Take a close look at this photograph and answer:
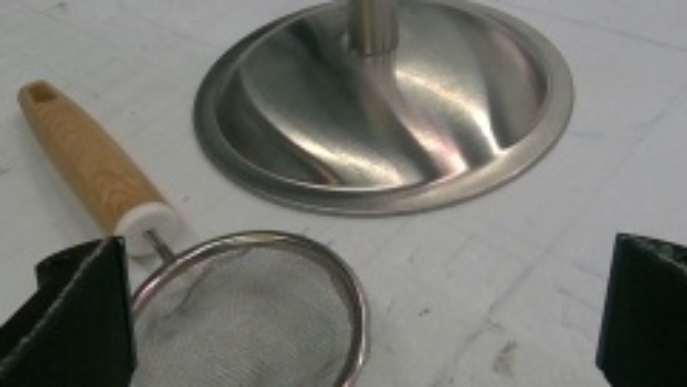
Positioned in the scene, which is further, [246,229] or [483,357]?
[246,229]

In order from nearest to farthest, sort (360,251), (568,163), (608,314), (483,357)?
1. (608,314)
2. (483,357)
3. (360,251)
4. (568,163)

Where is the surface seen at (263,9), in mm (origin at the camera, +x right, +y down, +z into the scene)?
(-40, -90, 312)

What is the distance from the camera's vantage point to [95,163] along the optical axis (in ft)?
0.656

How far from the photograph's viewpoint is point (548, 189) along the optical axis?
201 millimetres

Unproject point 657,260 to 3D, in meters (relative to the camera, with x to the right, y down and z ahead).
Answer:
(0.044, 0.010, 0.089)

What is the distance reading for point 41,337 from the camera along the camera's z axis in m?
0.069

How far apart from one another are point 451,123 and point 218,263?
92mm

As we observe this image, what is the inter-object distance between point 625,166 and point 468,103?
55mm

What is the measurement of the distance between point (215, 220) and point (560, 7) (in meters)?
0.182

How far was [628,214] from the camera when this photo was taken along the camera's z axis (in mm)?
190

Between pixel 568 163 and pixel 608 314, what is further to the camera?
pixel 568 163

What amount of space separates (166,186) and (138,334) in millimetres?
64

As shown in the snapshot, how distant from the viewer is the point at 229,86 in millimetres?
255

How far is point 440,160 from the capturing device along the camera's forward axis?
0.680 ft

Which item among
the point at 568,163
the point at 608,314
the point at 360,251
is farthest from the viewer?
the point at 568,163

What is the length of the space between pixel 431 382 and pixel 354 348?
0.021 m

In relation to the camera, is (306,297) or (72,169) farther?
(72,169)

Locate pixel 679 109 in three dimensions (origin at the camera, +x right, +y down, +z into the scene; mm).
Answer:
(116, -28, 224)

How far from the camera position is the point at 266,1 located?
0.319 meters

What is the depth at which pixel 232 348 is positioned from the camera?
0.166 meters

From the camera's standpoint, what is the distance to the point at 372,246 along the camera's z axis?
189 millimetres

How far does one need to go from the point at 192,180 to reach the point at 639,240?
0.526 ft
